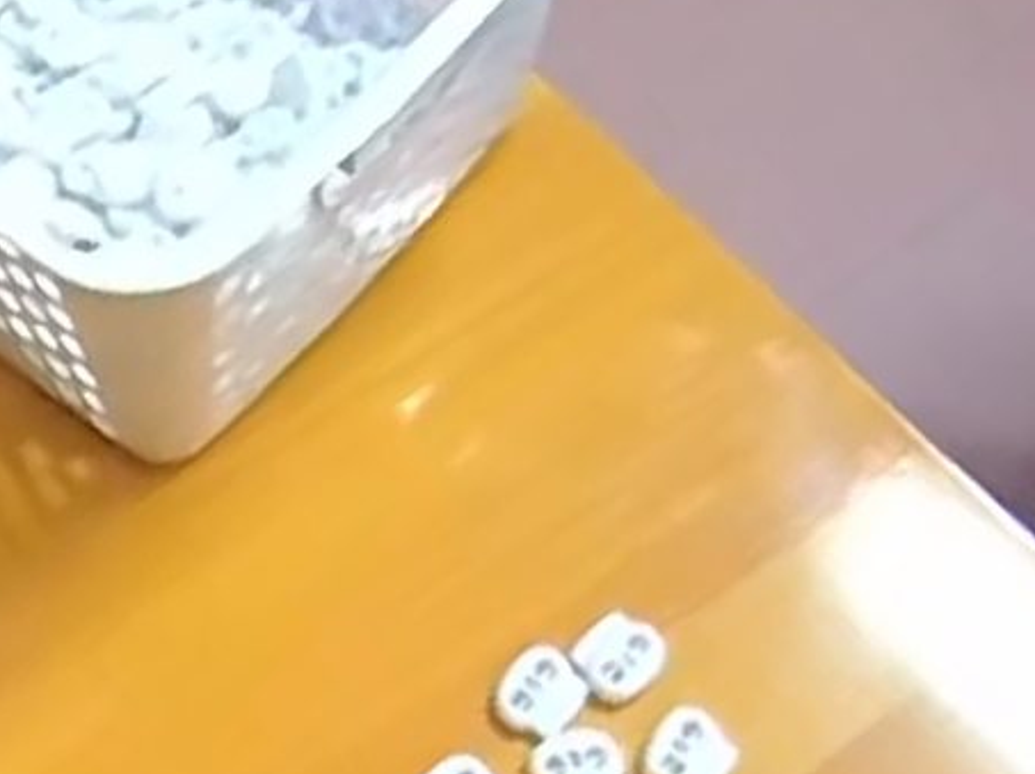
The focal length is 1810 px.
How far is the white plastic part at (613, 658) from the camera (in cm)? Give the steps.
Edges: (591, 695), (660, 631)
Physical size ≈ 2.4 cm
Size in pixels = √((660 − 591)² + (695 − 631)²) = 94 px
Distance from the camera = focal length × physical size ÷ size in pixels = 1810 × 2.4 ÷ 94 = 46.2 cm
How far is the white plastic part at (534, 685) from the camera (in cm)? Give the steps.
Edges: (499, 722), (574, 666)
Physical size ≈ 2.3 cm
Size in pixels = √((574 − 499)² + (722 − 666)²) = 94 px
Distance from the camera = focal length × physical size ÷ size in pixels = 1810 × 2.3 ÷ 94 = 44.3 cm
